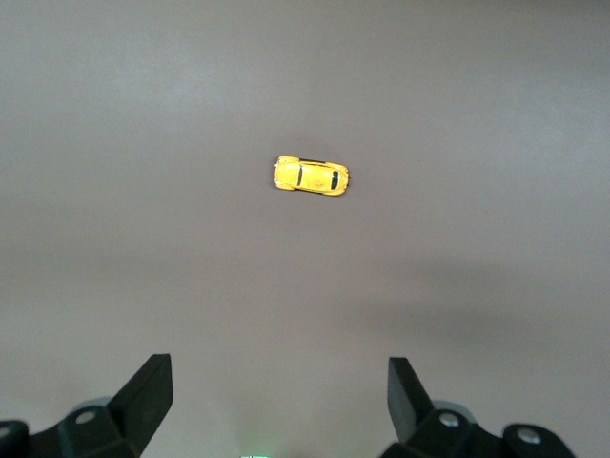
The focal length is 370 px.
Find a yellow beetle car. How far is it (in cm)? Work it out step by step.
Position in the image: (327, 178)
Endpoints: (275, 171), (348, 181)
Size in pixels = √((348 - 275)² + (181 - 171)²) = 74 px
Actual size ≈ 10.5 cm
Depth = focal length · actual size / size in pixels = 370 · 10.5 / 74 = 52.5 cm
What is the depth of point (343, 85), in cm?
52.4
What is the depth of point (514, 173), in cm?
53.6
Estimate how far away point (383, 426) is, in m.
0.627
